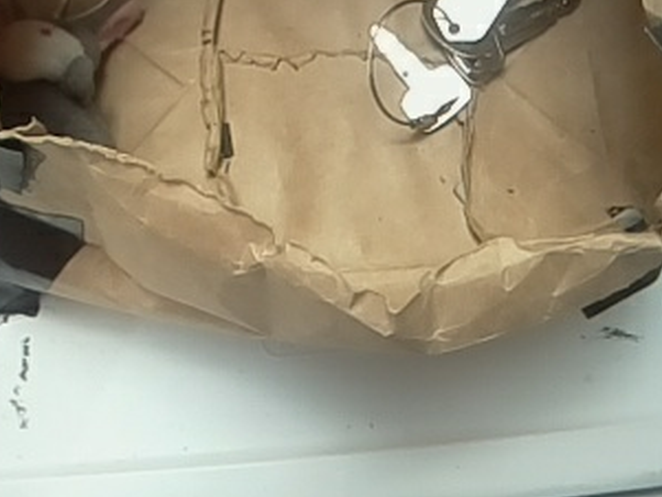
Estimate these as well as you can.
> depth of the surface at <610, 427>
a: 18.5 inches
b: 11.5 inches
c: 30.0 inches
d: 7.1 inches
b: 11.5 inches
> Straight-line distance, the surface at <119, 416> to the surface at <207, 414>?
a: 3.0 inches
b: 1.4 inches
b: 1.4 inches
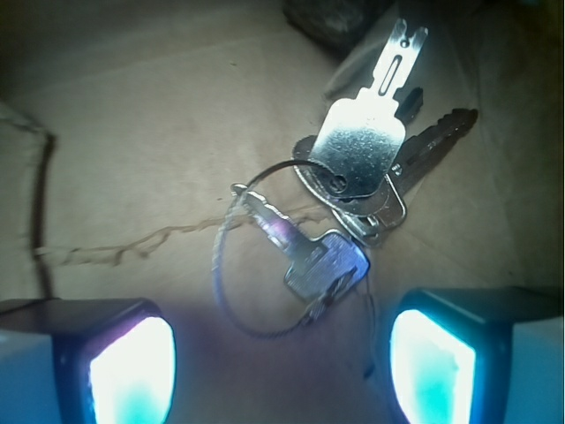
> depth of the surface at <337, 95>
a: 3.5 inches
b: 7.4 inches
a: 3.5 inches
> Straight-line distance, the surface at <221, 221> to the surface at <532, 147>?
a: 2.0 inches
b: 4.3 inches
b: 4.3 inches
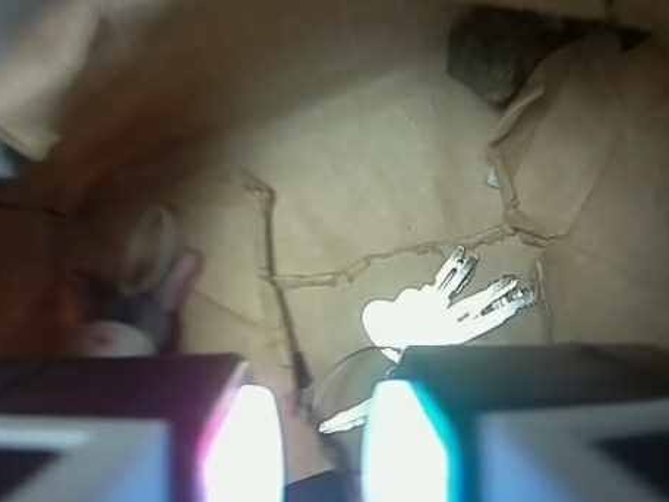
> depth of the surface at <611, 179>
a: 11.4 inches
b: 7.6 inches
b: 7.6 inches
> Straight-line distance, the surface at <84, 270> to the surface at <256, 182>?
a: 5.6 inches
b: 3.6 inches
b: 3.6 inches
